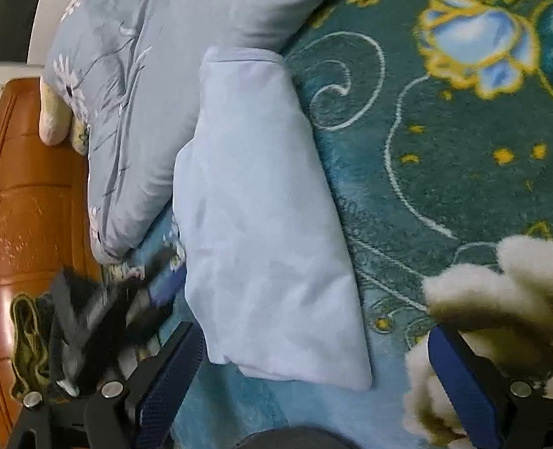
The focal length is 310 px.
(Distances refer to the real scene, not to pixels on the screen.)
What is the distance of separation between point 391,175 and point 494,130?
0.225 feet

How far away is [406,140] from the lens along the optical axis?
0.17 meters

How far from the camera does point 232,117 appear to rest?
0.22 metres

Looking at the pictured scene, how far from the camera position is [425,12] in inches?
5.90

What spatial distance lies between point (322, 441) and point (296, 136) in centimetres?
22.9

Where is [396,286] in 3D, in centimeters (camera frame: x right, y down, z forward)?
(7.0, 3.7, 17.0)

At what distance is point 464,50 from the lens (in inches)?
5.25

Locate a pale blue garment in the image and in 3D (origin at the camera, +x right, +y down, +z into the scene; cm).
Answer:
(265, 217), at (-0.7, -0.4, 20.2)

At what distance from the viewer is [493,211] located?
126 mm

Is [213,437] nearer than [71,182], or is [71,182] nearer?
[213,437]

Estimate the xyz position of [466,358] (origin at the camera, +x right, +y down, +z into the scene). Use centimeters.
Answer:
(6.1, 4.4, 8.1)

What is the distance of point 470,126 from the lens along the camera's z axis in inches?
5.32

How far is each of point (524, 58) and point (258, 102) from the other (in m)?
0.18

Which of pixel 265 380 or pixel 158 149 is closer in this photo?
pixel 265 380

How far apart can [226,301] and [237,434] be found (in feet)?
0.73

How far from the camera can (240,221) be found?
215 millimetres

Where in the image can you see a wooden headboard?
(17, 207)

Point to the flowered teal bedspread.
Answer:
[492, 177]

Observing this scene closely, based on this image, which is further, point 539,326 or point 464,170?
point 464,170

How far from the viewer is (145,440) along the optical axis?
0.211 feet
